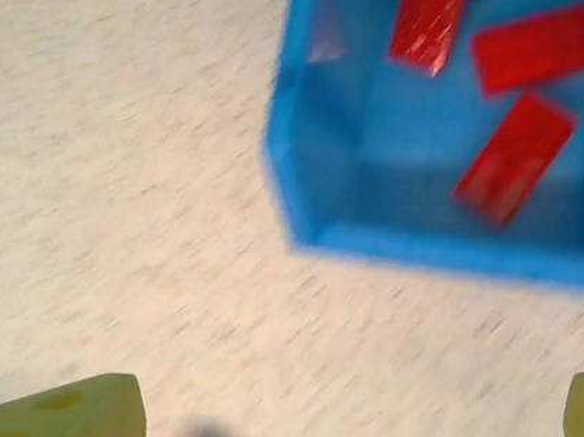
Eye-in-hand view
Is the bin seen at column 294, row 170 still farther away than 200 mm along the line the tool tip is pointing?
No
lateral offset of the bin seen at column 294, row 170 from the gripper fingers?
Left: 23 mm
